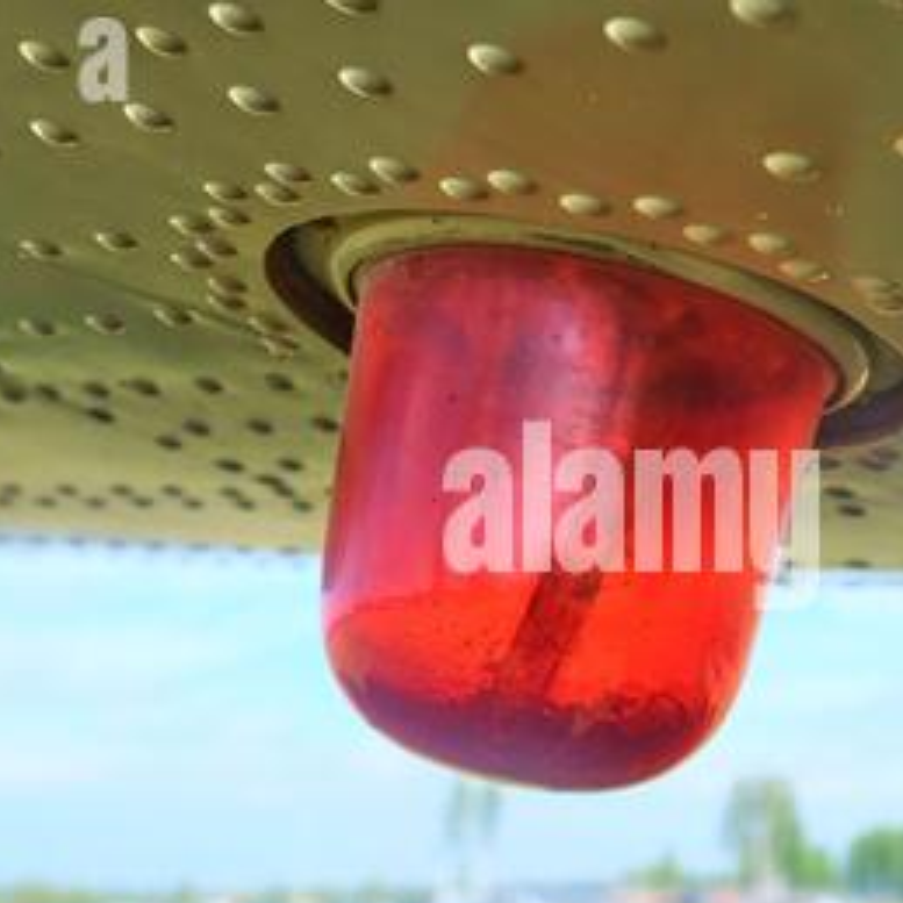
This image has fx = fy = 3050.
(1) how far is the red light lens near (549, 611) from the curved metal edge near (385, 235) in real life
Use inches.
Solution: 3.2 in
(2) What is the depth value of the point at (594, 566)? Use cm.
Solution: 58.6 cm
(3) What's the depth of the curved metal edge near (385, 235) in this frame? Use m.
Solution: 0.597 m
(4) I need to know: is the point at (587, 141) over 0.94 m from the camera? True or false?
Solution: false
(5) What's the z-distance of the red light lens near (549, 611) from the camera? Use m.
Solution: 0.586 m
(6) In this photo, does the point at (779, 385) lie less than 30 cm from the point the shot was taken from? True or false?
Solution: false
